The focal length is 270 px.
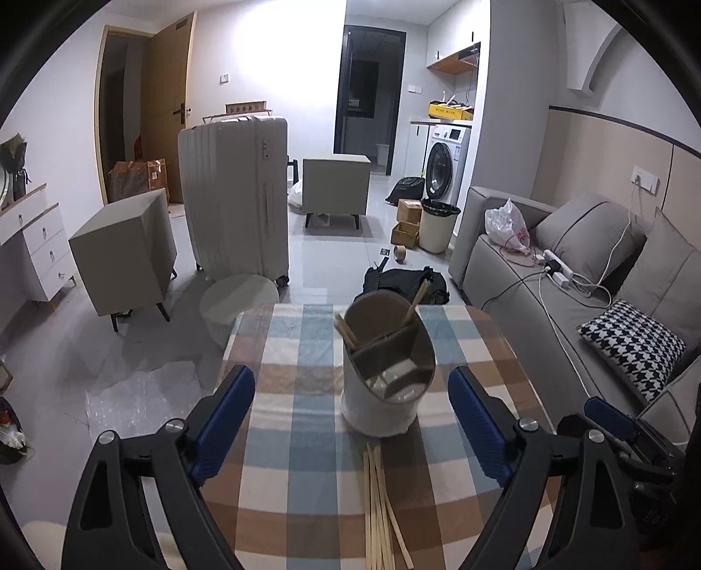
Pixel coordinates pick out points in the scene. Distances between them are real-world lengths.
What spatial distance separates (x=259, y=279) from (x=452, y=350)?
2.294ft

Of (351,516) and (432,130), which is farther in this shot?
(432,130)

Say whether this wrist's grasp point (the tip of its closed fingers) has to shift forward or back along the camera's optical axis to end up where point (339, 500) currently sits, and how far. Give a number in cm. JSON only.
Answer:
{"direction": "forward", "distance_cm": 14.3}

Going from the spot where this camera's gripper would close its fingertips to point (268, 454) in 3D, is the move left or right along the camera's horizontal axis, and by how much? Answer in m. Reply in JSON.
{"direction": "left", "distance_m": 0.111}

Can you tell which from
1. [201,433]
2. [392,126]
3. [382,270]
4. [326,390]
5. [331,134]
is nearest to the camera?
[201,433]

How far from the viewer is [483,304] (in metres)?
1.026

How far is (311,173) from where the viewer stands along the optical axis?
1.546 metres

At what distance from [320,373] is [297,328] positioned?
0.384 ft

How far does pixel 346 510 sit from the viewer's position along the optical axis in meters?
0.263

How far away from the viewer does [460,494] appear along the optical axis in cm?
27.8

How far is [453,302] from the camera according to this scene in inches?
47.64

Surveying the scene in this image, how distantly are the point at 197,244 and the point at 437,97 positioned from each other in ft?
10.598

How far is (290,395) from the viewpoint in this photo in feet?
1.310

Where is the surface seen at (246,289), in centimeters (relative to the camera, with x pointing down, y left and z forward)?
(-3.6, 35.5, 88.3)

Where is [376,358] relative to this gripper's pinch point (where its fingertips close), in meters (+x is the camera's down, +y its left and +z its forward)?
(0.034, -0.031, 0.183)

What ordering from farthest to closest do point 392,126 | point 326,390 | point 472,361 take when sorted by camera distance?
1. point 392,126
2. point 472,361
3. point 326,390

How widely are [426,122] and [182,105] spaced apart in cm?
236.9

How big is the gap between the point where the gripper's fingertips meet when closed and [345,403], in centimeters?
24.9

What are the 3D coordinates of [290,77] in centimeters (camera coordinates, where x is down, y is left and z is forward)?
(-217.0, 57.7, 193.3)

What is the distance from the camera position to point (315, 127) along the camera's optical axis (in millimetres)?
2308

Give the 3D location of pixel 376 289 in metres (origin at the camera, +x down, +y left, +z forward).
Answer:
(-0.044, -0.110, 1.128)

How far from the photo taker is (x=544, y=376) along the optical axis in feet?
2.027

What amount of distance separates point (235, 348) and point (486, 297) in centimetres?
94.6

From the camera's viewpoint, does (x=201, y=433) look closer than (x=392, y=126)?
Yes

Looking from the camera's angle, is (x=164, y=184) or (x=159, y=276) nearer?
(x=159, y=276)

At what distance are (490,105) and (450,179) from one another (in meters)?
0.642

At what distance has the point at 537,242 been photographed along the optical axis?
99.6 centimetres
